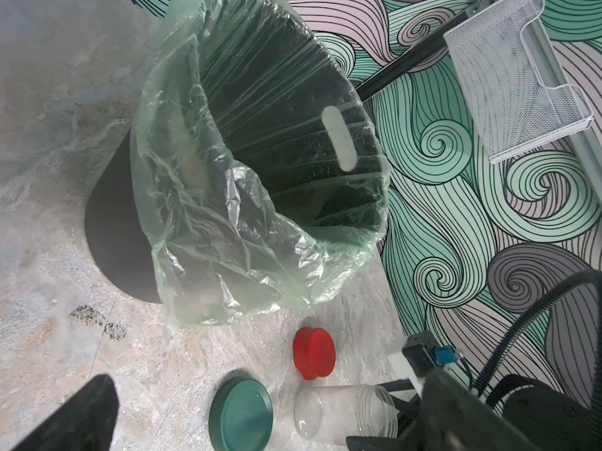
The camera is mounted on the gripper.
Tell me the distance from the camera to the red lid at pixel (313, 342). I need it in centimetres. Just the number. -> 46.4
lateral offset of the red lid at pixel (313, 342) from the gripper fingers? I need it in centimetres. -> right: 6.6
